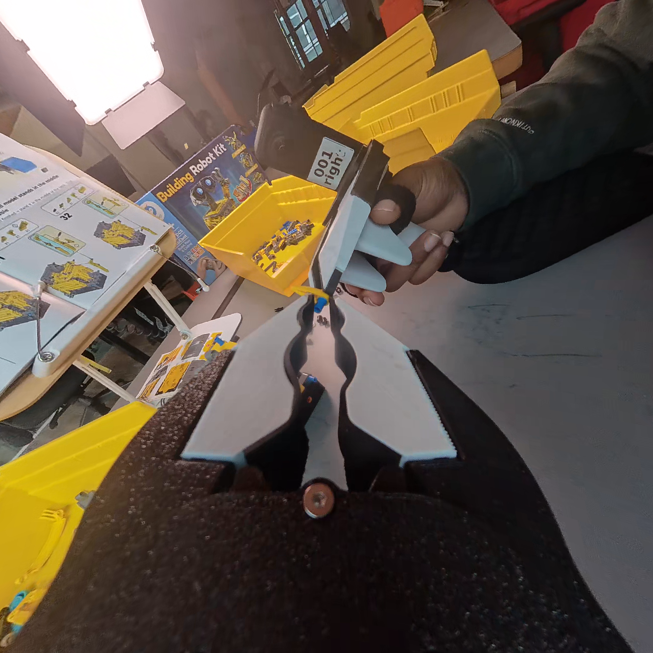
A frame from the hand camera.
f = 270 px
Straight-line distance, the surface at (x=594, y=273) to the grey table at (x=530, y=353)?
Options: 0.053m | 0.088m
0.088m
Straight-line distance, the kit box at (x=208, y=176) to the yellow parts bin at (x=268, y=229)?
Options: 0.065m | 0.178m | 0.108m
0.178m
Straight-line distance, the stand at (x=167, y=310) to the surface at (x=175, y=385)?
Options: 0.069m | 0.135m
0.135m
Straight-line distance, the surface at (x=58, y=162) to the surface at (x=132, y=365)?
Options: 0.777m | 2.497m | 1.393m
2.497m
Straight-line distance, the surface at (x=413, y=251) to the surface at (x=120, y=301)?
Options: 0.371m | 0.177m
0.371m
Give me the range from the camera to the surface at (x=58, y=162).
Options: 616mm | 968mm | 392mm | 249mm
392mm
